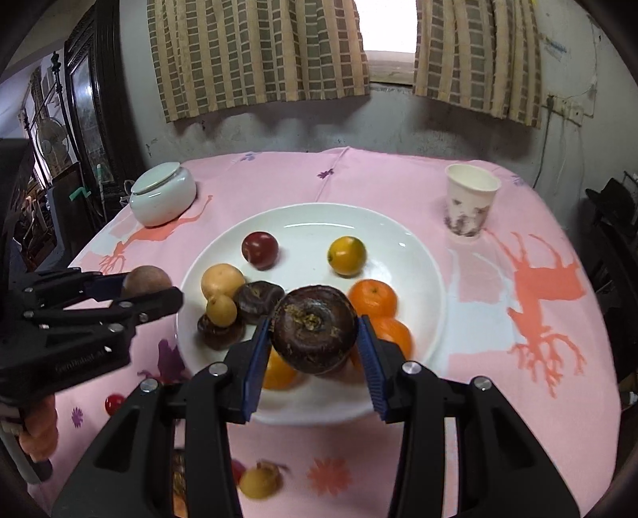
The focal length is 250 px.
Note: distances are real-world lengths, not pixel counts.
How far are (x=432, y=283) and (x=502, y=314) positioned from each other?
8.7 centimetres

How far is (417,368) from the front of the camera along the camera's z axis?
0.072 metres

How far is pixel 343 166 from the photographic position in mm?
425

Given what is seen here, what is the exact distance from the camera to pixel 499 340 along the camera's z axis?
0.175 meters

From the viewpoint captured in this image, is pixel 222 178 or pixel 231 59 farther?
pixel 231 59

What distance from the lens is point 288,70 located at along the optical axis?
1.919 feet

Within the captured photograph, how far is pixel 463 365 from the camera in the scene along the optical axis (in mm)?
171

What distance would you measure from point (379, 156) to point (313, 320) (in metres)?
0.444

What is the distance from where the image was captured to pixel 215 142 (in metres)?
1.005

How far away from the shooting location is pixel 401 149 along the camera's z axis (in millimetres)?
847

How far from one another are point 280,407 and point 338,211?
0.753 ft

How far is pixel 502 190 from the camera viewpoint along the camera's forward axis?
0.347m

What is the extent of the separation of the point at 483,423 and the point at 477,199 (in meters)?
0.253

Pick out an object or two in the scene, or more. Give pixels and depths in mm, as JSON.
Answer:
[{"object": "dark wrinkly fruit", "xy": [315, 329], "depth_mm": 104}]

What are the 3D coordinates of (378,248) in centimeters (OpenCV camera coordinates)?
(6.6, -1.2, 27.1)

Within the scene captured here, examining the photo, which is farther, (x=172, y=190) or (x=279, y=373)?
(x=172, y=190)

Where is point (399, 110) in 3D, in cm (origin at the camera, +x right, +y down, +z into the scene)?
(29.0, -53.8, 73.7)

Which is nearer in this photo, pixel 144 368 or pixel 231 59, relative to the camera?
pixel 144 368
